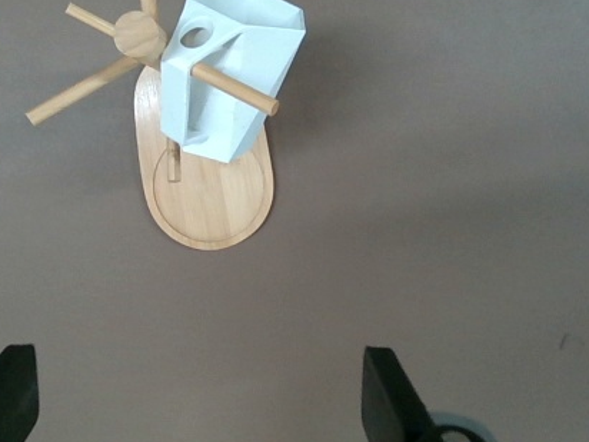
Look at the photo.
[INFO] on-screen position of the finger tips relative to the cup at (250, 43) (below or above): Below.
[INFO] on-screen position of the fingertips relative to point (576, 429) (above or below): Above.
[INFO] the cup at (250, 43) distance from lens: 31 cm.
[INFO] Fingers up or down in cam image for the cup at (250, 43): Up.
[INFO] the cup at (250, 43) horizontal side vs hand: Right.
